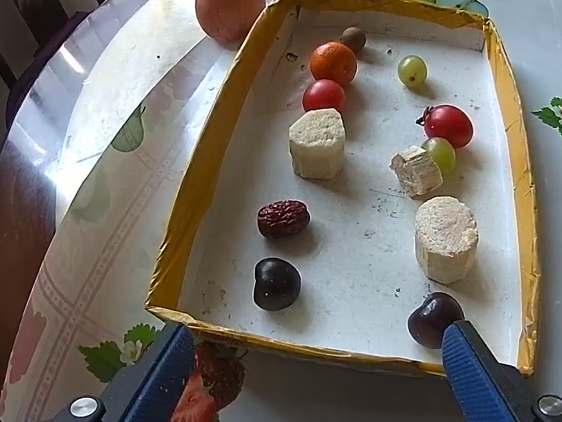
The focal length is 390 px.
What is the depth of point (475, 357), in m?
0.094
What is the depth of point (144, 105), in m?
0.263
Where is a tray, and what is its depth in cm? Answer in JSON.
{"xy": [362, 280], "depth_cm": 21.4}
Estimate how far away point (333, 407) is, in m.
0.187
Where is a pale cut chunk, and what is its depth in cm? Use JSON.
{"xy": [443, 222], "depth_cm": 19.7}
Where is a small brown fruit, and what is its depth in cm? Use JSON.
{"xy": [278, 220], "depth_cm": 21.6}
